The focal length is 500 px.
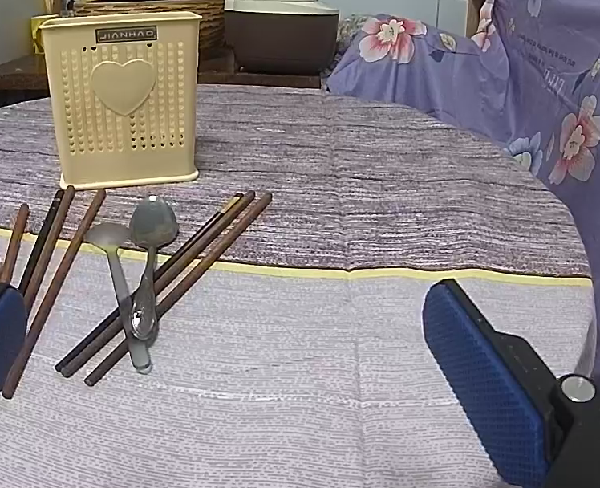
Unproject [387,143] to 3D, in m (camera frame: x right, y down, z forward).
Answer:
(0.105, -0.117, 0.574)

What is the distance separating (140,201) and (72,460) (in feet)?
0.876

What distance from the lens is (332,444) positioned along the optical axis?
210 millimetres

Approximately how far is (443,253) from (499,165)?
0.731 feet

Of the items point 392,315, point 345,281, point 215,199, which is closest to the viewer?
point 392,315

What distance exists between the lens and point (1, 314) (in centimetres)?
8.9

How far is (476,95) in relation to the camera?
37.74 inches

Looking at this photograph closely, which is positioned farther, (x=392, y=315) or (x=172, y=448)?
(x=392, y=315)

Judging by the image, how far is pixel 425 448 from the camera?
0.208 metres

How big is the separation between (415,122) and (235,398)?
19.68 inches

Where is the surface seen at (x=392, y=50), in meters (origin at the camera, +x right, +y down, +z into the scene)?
(0.191, -0.369, 0.907)

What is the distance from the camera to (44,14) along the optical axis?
1181mm

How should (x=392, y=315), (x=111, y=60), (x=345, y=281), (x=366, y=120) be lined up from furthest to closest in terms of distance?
(x=366, y=120), (x=111, y=60), (x=345, y=281), (x=392, y=315)

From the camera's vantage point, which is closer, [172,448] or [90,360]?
[172,448]

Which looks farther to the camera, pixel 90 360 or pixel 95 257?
pixel 95 257

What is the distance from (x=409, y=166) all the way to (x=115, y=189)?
30.1 cm

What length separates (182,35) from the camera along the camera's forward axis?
0.384 metres

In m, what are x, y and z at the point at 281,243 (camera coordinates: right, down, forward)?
(-0.014, 0.000, 0.369)

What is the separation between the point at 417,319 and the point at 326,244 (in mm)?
104

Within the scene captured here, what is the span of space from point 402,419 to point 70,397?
0.524ft

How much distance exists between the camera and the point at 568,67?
81.9cm

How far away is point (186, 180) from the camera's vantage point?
0.455 m

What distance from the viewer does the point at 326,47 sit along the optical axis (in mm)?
929
